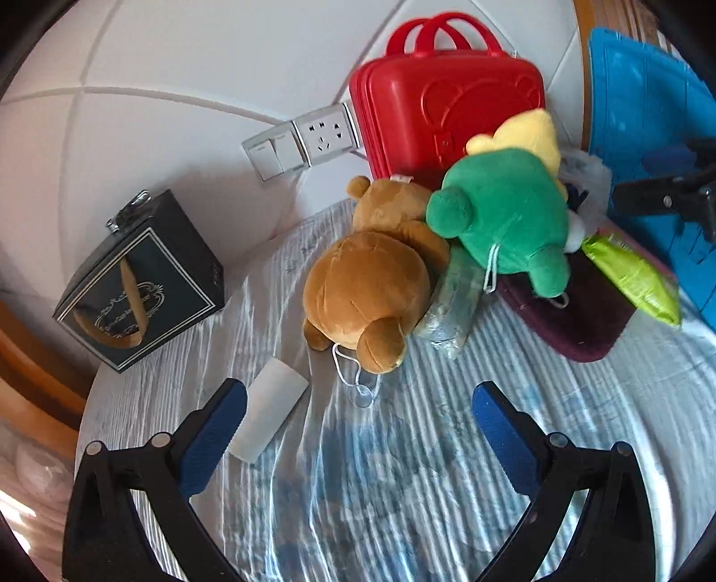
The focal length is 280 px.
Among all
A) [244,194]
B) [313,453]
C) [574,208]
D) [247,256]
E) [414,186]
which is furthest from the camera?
[247,256]

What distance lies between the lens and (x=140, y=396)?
31.4 cm

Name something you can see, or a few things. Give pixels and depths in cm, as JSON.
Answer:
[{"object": "brown plush bear", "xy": [372, 287], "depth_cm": 21.5}]

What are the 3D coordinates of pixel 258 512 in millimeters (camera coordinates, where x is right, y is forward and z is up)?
(-94, 194, -199)

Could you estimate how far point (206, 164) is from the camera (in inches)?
13.07

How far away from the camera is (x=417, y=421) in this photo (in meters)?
0.225

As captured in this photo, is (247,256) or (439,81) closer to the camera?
(439,81)

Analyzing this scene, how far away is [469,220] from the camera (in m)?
0.200

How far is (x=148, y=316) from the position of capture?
12.71 inches

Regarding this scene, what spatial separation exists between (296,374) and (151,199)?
1.106 ft

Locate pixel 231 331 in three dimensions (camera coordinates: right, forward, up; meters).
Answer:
(-0.170, 0.345, -0.039)

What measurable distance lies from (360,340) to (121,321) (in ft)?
1.217

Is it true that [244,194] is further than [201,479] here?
Yes

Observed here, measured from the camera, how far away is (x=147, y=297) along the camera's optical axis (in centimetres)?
30.7

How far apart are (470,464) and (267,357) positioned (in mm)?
242

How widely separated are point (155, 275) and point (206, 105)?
0.250 m

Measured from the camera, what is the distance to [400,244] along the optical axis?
0.762 ft

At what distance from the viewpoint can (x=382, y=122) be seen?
0.907 feet
